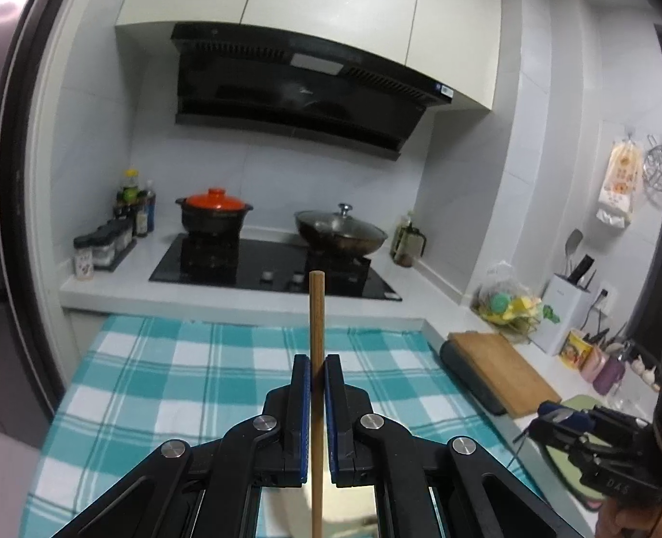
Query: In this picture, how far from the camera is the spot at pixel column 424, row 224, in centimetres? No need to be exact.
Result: Roughly 127 centimetres.
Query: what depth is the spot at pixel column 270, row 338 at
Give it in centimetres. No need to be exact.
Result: Roughly 68 centimetres.
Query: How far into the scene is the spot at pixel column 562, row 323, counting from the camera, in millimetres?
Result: Roughly 749 millimetres.
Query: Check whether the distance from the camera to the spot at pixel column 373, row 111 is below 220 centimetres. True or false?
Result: True.
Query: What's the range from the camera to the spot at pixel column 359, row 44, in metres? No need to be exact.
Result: Roughly 0.68 metres.
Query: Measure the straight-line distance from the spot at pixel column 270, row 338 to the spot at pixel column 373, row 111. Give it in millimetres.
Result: Roughly 846 millimetres.
